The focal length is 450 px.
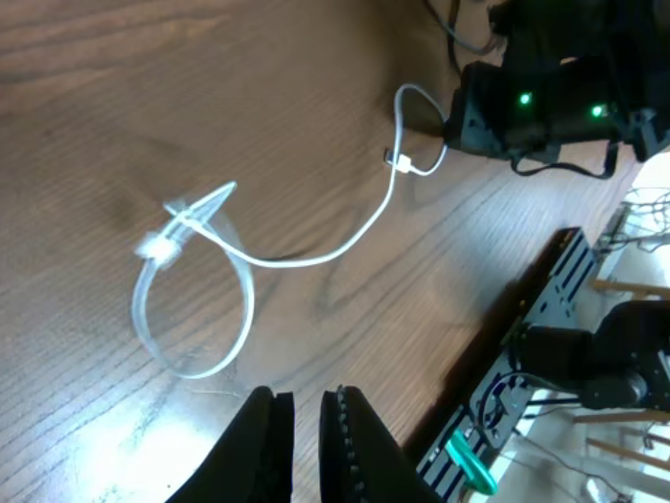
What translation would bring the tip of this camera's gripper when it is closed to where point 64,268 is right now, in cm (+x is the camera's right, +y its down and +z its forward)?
(-15.5, -2.3, 16.6)

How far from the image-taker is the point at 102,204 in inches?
10.85

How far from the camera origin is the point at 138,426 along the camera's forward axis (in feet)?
0.918

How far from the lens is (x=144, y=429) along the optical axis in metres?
0.282

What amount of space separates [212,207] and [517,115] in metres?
0.234

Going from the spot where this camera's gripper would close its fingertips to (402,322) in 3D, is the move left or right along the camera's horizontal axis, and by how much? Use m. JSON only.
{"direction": "right", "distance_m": 0.068}

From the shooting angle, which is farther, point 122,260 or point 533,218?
point 533,218

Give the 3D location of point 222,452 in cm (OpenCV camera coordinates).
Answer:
(-1.7, 2.9, 6.6)

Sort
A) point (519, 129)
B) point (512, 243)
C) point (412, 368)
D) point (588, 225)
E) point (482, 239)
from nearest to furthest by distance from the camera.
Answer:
point (519, 129) < point (412, 368) < point (482, 239) < point (512, 243) < point (588, 225)

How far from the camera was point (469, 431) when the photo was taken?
438mm

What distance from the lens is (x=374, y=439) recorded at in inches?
2.77

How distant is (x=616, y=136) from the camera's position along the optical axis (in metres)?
0.292

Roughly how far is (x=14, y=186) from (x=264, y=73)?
0.194 m

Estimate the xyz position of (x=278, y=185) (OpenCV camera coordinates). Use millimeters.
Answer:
(-45, -52, 353)

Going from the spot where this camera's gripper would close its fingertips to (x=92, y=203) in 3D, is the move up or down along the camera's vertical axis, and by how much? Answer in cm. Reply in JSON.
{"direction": "up", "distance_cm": 6.4}

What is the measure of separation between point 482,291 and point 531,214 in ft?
0.446

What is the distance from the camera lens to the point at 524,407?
480mm

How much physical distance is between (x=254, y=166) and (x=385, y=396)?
22.9 centimetres

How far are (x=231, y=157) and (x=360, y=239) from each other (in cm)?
13.4

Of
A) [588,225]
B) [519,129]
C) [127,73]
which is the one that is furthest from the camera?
[588,225]

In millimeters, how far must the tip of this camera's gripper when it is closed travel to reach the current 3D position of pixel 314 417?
283

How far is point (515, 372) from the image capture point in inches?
18.59

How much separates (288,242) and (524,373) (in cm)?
28.6

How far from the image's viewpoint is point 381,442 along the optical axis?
0.228ft

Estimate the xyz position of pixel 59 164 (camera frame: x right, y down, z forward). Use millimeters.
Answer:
(-167, -53, 263)

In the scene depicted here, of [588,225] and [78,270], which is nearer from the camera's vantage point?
[78,270]

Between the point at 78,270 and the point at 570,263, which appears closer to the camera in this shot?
the point at 78,270
